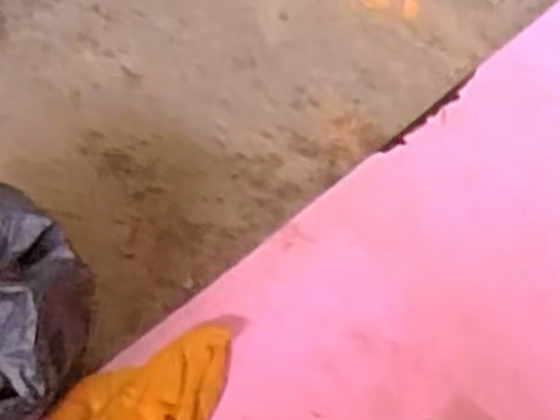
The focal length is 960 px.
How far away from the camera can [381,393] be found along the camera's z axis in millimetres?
635

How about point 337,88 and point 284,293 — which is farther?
point 337,88

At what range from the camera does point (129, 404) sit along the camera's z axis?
60.1 centimetres

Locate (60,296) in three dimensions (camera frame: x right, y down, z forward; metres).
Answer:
(-0.117, 0.046, 0.507)

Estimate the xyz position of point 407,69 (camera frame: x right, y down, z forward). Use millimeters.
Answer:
(106, -117, 815)

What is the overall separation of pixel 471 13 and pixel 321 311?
0.342 m

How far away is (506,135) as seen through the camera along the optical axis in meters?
0.767

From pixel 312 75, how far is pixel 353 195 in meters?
0.134

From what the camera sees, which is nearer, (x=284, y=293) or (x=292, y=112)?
(x=284, y=293)

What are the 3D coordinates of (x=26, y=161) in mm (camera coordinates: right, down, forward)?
(-193, -37, 729)

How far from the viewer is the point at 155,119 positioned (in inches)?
30.19

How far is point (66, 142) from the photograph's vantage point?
2.451ft

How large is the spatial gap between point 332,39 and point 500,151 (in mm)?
175

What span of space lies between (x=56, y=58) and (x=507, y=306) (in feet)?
1.329

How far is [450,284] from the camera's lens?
2.268 ft

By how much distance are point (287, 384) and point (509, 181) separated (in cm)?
24.6

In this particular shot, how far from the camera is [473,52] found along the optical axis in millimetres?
838

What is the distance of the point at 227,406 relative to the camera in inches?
24.40

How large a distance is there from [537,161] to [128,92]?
0.328 m

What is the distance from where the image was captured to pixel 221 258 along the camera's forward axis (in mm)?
697
